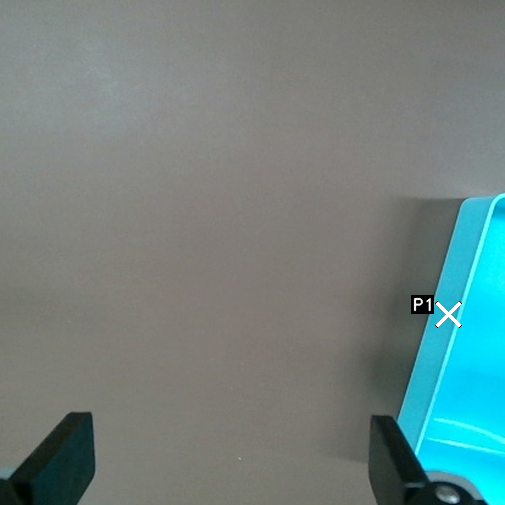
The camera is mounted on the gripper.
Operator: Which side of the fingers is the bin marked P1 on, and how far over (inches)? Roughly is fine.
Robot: 8 right
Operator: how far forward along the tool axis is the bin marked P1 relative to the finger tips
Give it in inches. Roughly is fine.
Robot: 12
